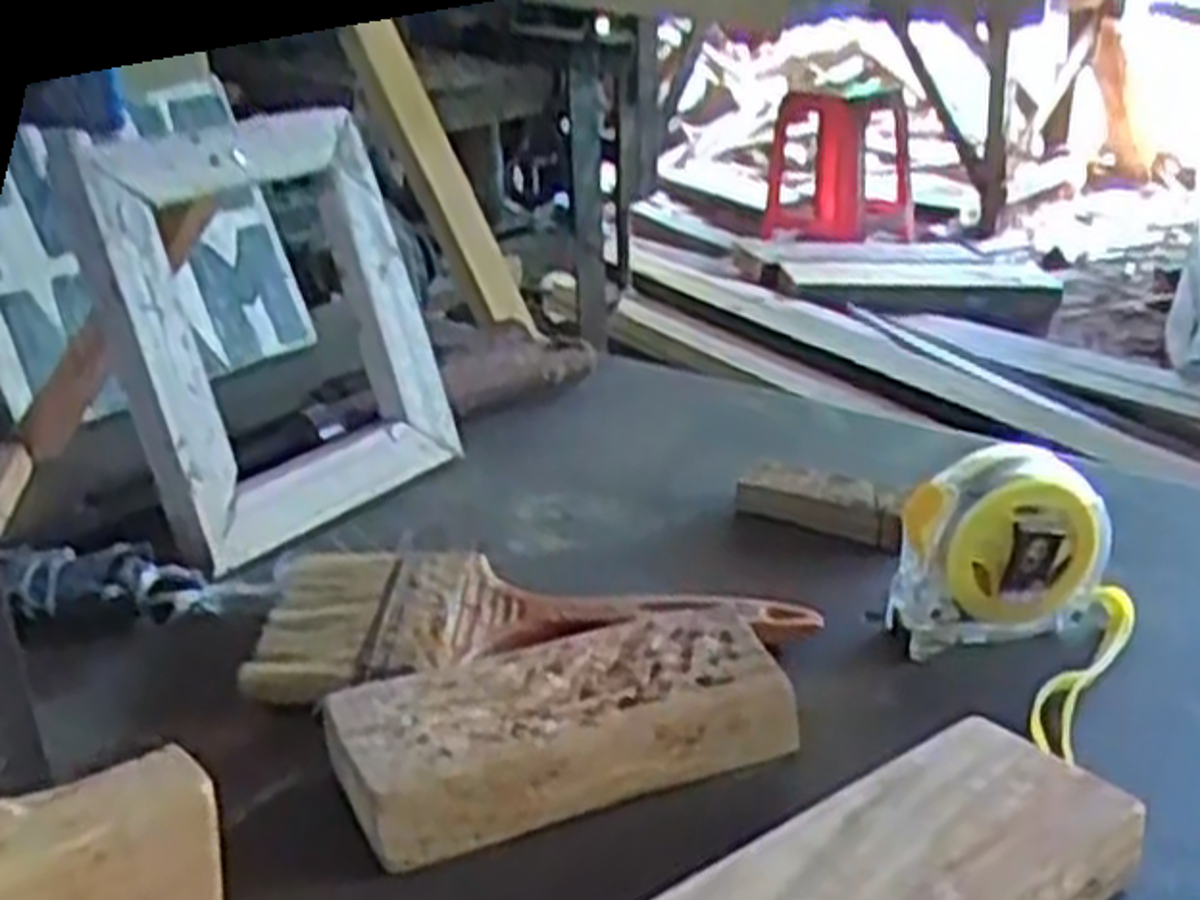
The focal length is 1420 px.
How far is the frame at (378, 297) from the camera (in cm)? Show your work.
Edge pixels: (71, 130), (222, 574)
Real span ~ 18.8 cm
Apparent span = sqrt((222 - 71)**2 + (574 - 130)**2) = 469 px
Depth = focal length * real span / apparent span = 1420 * 18.8 / 469 = 56.9 cm
